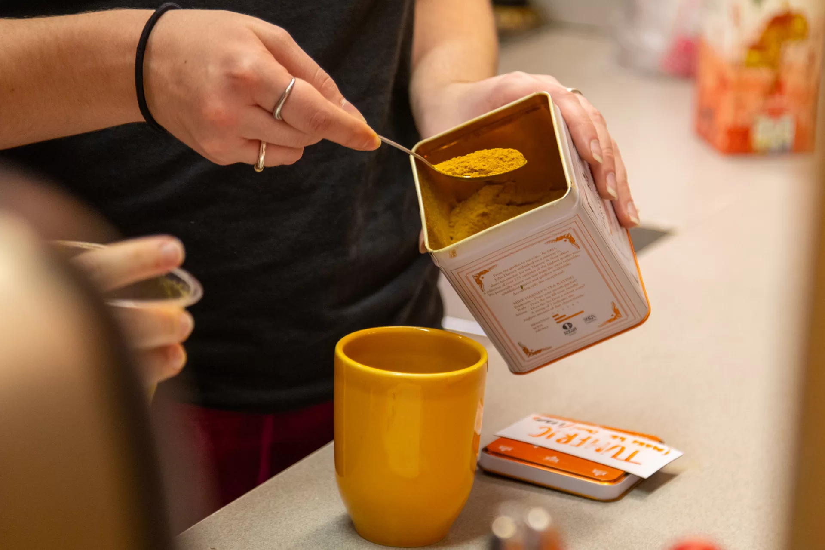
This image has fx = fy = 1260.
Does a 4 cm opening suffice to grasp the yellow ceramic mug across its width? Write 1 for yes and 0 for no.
0

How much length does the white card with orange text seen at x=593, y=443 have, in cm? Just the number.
10.0

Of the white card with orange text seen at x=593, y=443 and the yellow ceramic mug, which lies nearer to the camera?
yellow ceramic mug

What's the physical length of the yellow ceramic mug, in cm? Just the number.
10.7

